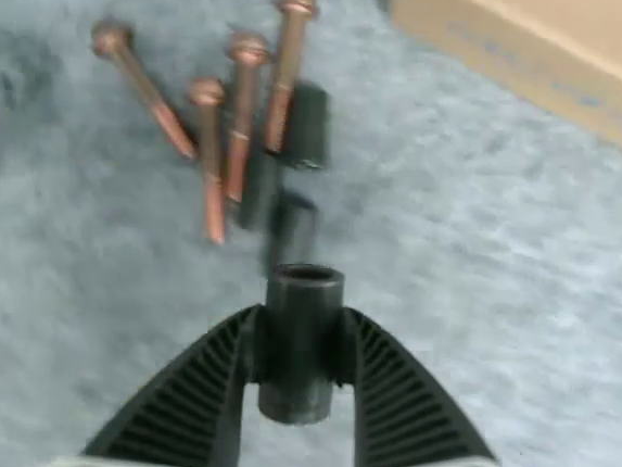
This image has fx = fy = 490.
Prompt: How far does the point at (x=572, y=395) lie from the point of view of this shot, in centimeters? Number only.
Response: 20.3

Prompt: For the log: distance between the point at (x=273, y=13) and the point at (x=440, y=116), in centimeters? Number only.
Response: 9.0

Prompt: Find the depth of the point at (x=8, y=169). Answer in centimeters. Number only.
Response: 23.6

Prompt: Camera distance of the point at (x=155, y=49), in centimeters? Number only.
Response: 23.1

Prompt: Tell me the distance from the viewpoint to the point at (x=343, y=9). Answer in centimeters. Number only.
Response: 22.2

